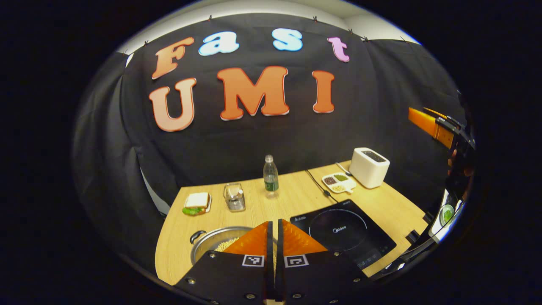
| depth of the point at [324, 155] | 76 cm |
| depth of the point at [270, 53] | 48 cm |
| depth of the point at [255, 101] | 58 cm |
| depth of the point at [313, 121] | 66 cm |
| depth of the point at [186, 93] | 48 cm |
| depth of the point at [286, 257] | 7 cm |
